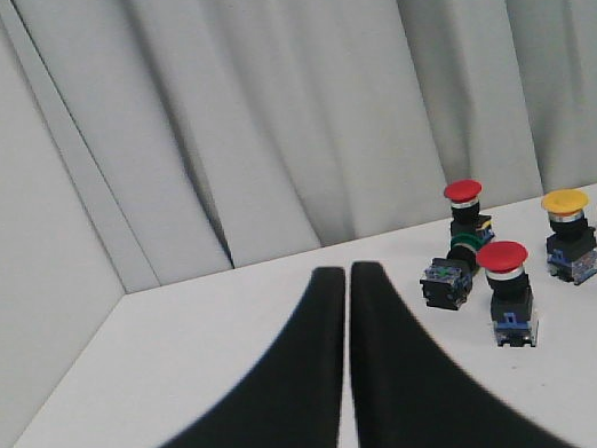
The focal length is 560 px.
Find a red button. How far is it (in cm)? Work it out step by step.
Position in the image: (496, 256)
Endpoints: (477, 256), (527, 256)
Apparent size = 527 - 477 = 50 px
Physical size ≈ 3.8 cm
Depth = focal length * physical size / apparent size = 560 * 3.8 / 50 = 42.6 cm
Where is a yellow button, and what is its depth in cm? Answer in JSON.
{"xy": [568, 201], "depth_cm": 48.5}
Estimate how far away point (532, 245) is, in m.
0.581
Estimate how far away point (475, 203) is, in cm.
56.1
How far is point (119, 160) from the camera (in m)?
0.651
